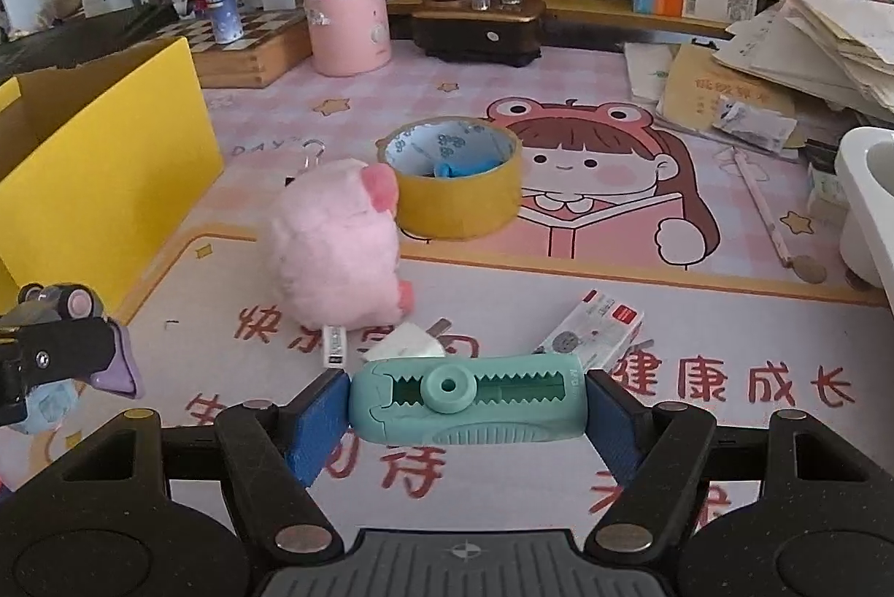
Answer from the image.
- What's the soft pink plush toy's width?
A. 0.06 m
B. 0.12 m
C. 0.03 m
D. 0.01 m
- A. 0.06 m
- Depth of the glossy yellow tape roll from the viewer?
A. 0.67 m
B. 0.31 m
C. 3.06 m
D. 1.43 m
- B. 0.31 m
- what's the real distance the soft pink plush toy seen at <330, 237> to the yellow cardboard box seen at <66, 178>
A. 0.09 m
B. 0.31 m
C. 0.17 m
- C. 0.17 m
